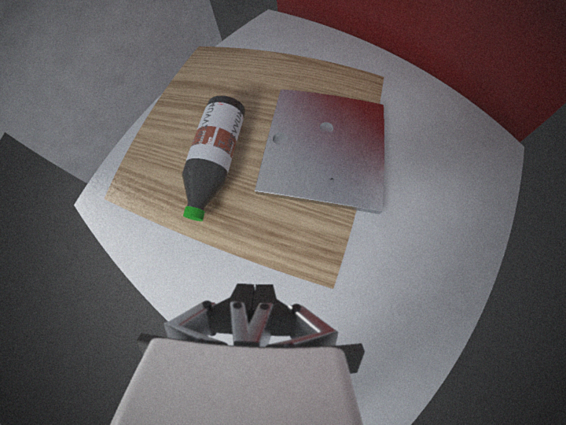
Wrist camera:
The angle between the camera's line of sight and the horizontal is 74 degrees.
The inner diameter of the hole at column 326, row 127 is 2cm.
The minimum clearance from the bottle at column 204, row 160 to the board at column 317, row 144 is 5cm.
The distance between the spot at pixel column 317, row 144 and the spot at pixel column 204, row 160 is 17cm.
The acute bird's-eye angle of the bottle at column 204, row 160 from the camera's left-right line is 80 degrees.
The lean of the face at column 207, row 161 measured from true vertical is 65 degrees.
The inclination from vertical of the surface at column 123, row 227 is 90 degrees.
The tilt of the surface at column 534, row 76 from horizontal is 90 degrees.
